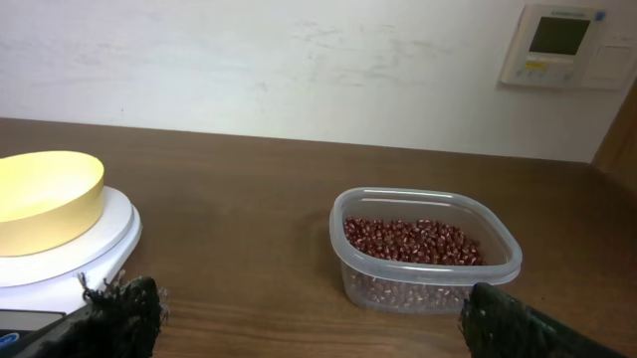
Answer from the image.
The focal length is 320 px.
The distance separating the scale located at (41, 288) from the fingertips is 28.5 centimetres.
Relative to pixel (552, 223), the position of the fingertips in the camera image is lower.
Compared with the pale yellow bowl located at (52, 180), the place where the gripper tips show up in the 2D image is lower.
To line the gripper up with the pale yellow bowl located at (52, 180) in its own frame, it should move 27.6 centimetres left and 6.9 centimetres down.
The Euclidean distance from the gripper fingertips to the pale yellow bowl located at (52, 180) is 36.4 centimetres.
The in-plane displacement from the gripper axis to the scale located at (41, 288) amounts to 22.5 centimetres left and 11.9 centimetres down.
